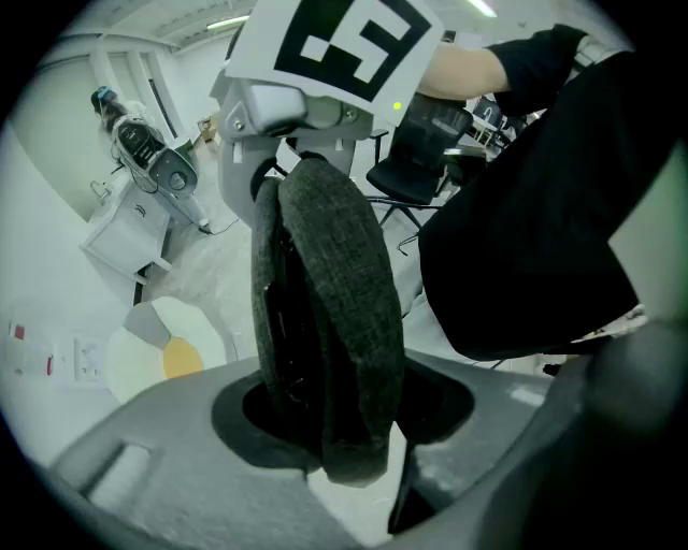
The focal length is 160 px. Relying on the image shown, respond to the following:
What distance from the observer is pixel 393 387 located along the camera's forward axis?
0.215 feet

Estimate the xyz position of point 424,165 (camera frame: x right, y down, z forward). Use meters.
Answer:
(0.670, -0.922, 1.158)

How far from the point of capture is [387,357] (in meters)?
0.064

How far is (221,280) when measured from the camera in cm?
112.0

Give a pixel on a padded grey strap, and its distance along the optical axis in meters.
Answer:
(335, 312), 0.063 meters

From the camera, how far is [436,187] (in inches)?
41.26

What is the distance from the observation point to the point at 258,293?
6.6 centimetres

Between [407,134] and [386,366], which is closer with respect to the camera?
[386,366]

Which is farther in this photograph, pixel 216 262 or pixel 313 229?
pixel 216 262

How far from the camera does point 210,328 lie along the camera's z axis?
0.782 meters

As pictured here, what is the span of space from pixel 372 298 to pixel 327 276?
0.020 meters

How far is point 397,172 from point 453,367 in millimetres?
1365

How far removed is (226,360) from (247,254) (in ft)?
2.737

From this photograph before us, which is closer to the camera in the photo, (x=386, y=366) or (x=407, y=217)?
(x=386, y=366)

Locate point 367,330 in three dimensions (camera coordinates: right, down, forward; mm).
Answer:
(9, 23, 64)

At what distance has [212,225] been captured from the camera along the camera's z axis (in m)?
1.342

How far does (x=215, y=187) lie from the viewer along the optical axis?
5.127ft

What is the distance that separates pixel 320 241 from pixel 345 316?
0.105 feet
